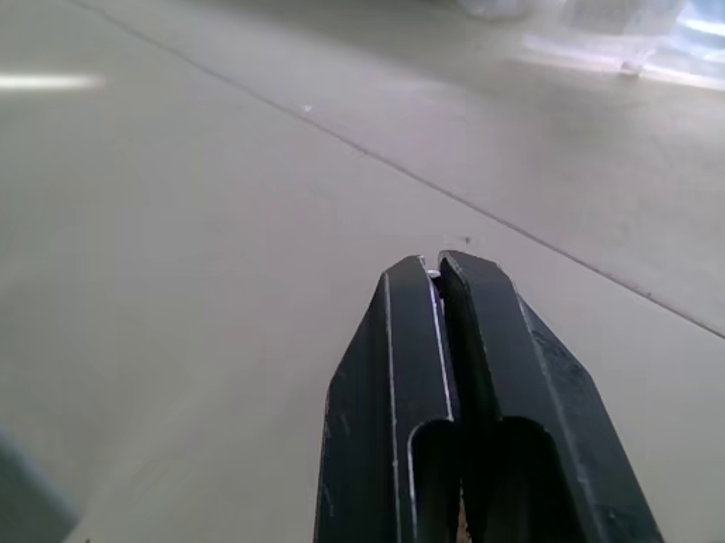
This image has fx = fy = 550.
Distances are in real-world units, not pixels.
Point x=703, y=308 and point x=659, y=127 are 13.2 centimetres apart.
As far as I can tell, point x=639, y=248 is 21.6 centimetres from the camera.
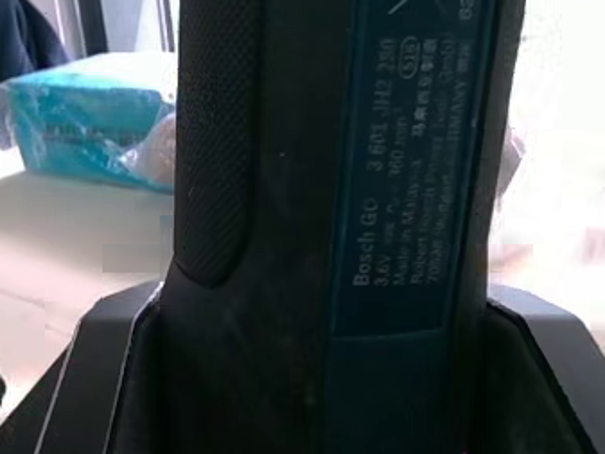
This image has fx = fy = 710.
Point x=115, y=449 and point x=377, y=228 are 3.1 centimetres apart.
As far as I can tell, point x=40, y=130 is 60.6 centimetres from the camera.
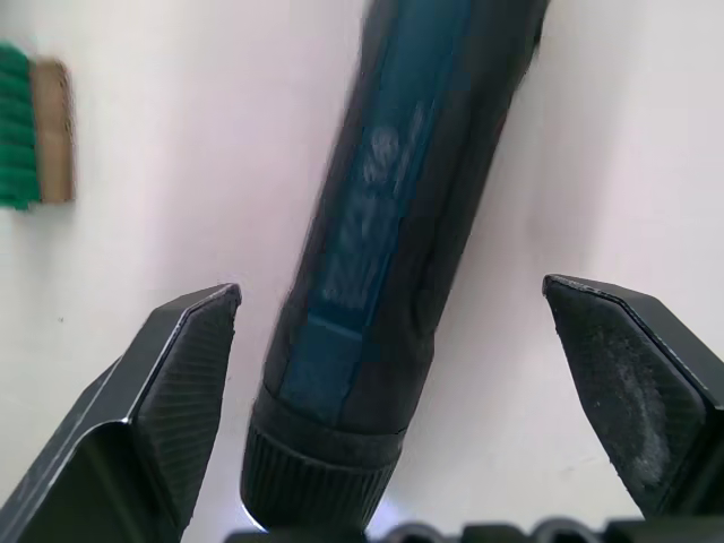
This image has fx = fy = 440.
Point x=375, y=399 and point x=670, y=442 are 5.1 centimetres apart.
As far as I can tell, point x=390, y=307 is 8.8 centimetres from the camera.
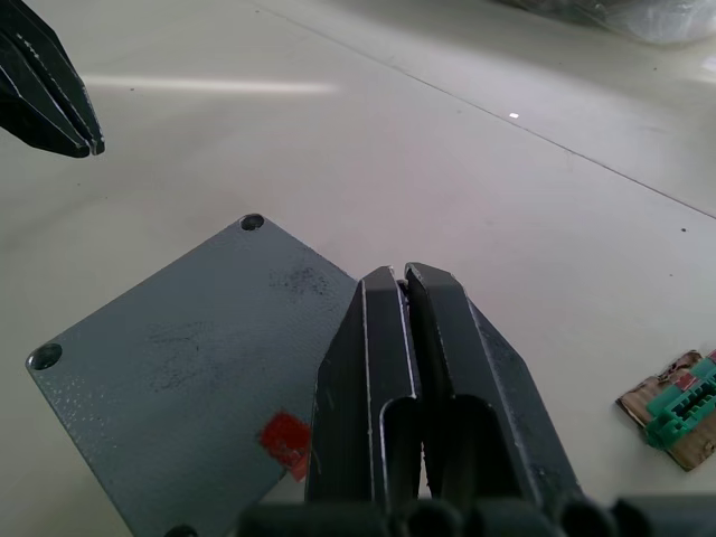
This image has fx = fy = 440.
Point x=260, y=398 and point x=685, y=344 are 15.7 centimetres apart.
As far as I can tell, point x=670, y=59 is 32.0 centimetres from the camera.
